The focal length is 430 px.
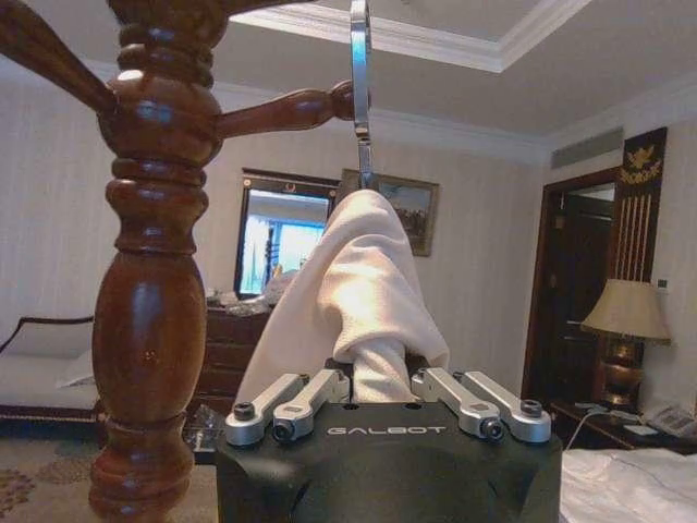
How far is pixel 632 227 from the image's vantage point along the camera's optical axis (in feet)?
8.88

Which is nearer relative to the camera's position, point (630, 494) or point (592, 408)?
point (630, 494)

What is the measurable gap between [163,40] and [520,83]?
9.493 feet

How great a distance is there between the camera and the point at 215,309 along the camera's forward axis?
109.29 inches

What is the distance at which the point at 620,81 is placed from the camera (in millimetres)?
2570

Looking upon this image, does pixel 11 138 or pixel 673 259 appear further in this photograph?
pixel 11 138

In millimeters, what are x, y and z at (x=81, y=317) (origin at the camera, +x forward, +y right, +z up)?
(3072, -1944, -364)

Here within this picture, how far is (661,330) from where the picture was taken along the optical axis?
2.29 m

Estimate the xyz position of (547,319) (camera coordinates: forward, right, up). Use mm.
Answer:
(3583, 1648, -441)

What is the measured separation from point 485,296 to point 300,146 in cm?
197.7

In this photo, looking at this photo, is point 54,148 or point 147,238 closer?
point 147,238

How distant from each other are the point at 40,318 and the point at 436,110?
10.731 feet

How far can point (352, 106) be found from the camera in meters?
0.33

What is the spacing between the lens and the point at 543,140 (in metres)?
3.69

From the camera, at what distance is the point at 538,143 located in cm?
372.1

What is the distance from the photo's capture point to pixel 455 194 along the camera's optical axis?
3.60 metres

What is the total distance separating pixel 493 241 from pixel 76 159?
3.29 metres
